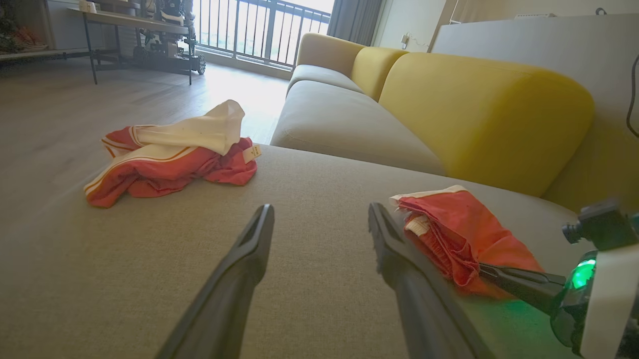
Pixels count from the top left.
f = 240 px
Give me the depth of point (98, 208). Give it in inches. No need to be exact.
11
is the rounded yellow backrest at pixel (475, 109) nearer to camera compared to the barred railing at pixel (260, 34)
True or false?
True
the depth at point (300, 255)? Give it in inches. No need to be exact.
11
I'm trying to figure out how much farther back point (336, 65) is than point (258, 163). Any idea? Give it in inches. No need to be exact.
92
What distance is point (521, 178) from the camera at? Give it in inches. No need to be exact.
30
